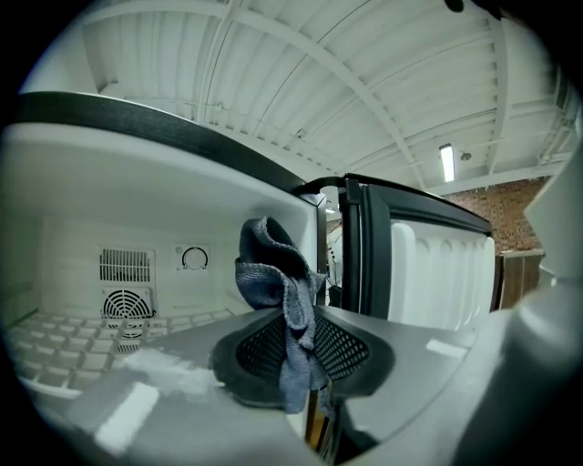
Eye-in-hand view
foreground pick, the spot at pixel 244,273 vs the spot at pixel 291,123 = The spot at pixel 244,273
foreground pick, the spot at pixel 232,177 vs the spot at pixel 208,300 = The spot at pixel 232,177
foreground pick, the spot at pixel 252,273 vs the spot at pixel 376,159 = The spot at pixel 252,273
